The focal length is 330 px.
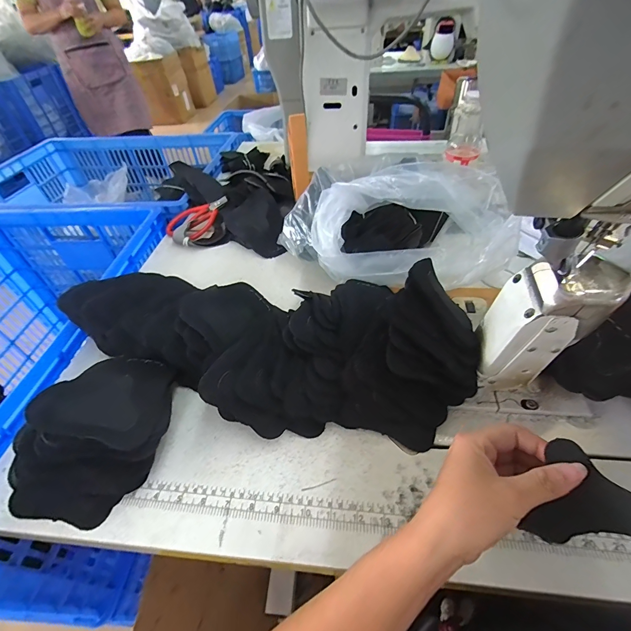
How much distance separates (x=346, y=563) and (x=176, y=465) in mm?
203

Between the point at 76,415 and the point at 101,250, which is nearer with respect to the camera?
the point at 76,415

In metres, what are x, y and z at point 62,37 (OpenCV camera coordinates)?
(-1.443, -1.581, 1.887)

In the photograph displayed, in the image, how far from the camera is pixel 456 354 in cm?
34.8

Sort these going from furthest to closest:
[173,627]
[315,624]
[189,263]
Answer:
[173,627] > [189,263] > [315,624]

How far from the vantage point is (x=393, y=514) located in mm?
323

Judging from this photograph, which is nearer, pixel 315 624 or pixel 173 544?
pixel 315 624

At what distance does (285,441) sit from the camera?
0.377m

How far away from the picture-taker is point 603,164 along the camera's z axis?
16.0cm

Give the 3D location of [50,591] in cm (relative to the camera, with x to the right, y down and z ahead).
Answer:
(-37.7, 39.3, 47.2)

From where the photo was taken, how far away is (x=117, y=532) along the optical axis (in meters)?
0.325

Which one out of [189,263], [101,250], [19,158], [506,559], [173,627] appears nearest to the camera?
[506,559]

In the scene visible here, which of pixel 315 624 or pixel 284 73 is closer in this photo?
pixel 315 624

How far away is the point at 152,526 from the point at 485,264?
0.504m

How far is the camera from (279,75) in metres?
0.730

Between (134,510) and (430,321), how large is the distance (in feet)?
1.188

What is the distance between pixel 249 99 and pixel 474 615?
2.866 m

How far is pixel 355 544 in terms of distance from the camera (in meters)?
0.307

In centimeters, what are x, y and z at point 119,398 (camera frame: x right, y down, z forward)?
(-19.8, 8.3, 33.5)

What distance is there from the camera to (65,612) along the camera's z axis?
50.7 centimetres

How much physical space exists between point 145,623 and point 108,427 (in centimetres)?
58.5

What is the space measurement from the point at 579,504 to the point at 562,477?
0.92 inches

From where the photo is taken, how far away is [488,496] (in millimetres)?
217
